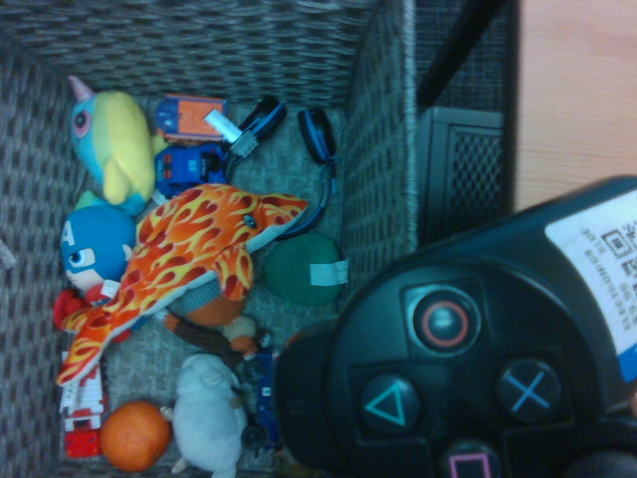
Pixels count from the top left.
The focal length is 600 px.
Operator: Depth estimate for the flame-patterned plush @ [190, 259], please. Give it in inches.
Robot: 25.9in
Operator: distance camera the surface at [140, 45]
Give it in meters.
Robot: 0.608m
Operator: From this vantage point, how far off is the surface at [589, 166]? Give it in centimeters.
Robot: 31.3cm
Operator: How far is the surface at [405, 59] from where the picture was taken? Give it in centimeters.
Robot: 43.0cm
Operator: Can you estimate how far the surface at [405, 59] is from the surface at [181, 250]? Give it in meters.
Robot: 0.341m
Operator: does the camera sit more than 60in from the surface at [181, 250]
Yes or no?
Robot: No
